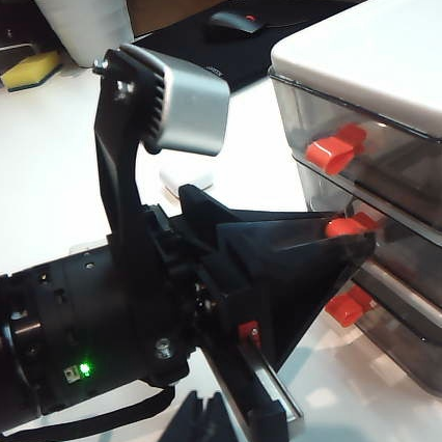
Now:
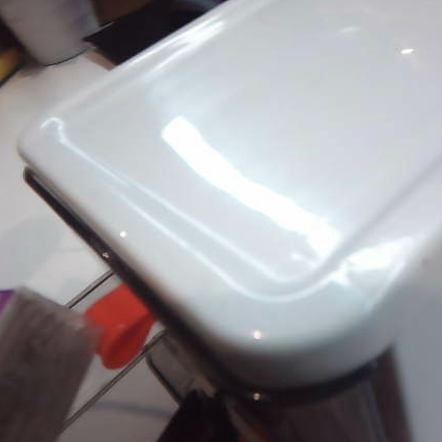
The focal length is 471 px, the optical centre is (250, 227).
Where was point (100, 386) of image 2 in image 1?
hidden
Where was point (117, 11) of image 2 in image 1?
[149, 26]
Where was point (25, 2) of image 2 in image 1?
[74, 11]
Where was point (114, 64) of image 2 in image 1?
hidden
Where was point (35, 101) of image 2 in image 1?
[81, 95]
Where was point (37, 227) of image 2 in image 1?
hidden
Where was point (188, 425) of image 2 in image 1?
on the gripper
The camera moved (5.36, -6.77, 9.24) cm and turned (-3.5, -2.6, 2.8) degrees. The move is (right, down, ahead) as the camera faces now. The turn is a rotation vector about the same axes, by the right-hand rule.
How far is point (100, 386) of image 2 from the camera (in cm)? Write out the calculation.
In image 1: hidden, so can't triangulate
Depth by eye ≈ 26.5 cm
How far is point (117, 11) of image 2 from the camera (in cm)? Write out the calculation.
In image 1: (149, 26)
Lens distortion: small
Corrected for the turn = (149, 26) rotated by (3.5, 2.6, -2.8) degrees = (158, -2)
Disparity in x = 158 - 117 = 41 px
Pixels from centre = 158 - 250 = -92 px
Depth = (focal length * move right - pixels from centre * move ahead) / disparity = (471 * 5.36 - (-92) * 9.24) / 41 = (2524.56 - (-850.08)) / 41 = 3374.64 / 41 = 82.3 cm
